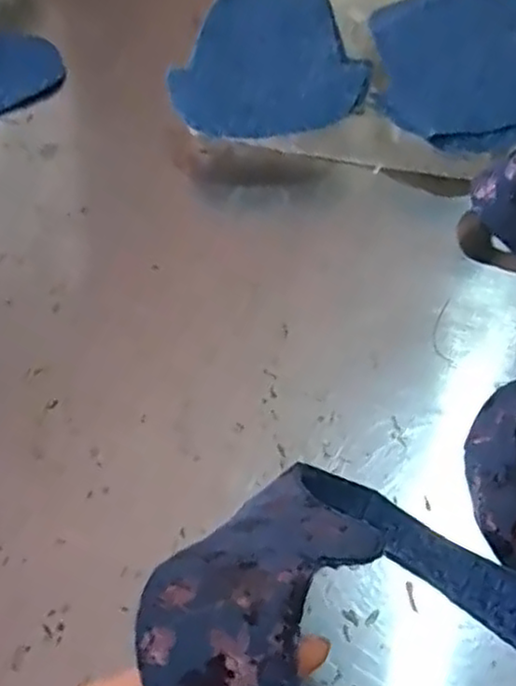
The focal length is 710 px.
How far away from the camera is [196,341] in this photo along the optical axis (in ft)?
1.440

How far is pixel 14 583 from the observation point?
361 mm

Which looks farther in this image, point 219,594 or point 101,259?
point 101,259

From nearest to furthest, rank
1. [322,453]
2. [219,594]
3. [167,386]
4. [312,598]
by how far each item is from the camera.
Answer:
[219,594]
[312,598]
[322,453]
[167,386]

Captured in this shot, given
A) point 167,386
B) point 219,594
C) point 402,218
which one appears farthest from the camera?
point 402,218

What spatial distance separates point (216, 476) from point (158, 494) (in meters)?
0.032

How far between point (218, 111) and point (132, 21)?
31.1 centimetres

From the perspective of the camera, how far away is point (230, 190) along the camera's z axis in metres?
0.513

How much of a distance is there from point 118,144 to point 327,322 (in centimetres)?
23.1

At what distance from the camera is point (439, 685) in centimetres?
31.0

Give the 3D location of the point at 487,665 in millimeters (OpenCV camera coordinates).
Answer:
(108, 152, 312)

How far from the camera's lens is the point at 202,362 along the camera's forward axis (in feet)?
1.409

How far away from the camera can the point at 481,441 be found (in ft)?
1.200

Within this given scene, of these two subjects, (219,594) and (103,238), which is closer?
(219,594)

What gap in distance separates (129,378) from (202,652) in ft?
0.797

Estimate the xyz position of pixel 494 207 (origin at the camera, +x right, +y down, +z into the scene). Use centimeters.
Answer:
(14.3, -8.1, 42.8)

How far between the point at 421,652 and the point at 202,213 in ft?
1.046

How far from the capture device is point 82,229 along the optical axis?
0.498 m

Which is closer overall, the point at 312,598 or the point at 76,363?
the point at 312,598

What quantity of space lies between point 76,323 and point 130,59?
1.092 feet

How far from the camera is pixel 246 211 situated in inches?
19.71

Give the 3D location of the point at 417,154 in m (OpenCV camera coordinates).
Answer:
(0.108, -0.126, 0.486)

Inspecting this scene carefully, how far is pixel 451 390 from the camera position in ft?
1.301
